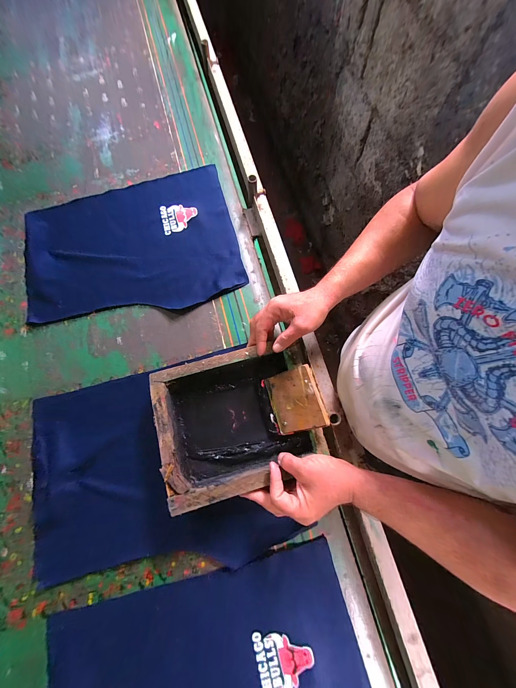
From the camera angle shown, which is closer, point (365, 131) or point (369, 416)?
point (369, 416)

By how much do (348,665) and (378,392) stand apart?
0.421 m

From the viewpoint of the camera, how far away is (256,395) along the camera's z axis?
18.18 inches

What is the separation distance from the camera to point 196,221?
568 millimetres

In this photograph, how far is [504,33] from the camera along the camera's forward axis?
361 mm

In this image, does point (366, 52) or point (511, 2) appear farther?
point (366, 52)

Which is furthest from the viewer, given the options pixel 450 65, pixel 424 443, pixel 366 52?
pixel 366 52

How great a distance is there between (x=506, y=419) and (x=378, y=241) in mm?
287

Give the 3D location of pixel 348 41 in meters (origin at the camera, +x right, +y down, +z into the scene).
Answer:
(0.290, -0.965, 0.764)

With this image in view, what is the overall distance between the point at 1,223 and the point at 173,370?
1.980 feet

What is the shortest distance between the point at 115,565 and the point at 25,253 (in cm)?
68.4

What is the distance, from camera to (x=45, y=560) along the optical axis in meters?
0.410

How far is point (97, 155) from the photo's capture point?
626 mm

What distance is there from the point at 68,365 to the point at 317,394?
19.74 inches

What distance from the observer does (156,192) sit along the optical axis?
0.583 m

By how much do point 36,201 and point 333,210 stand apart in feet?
3.742

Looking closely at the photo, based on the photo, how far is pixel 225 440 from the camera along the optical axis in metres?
0.439

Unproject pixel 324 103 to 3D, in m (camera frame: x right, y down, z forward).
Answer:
(0.276, -0.998, 0.993)

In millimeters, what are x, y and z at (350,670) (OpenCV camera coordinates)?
(141, 495, 363)

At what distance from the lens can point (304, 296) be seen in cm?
38.8

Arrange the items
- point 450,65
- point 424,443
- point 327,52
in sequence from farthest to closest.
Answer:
point 327,52 > point 450,65 > point 424,443

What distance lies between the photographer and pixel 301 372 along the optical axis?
0.400 m
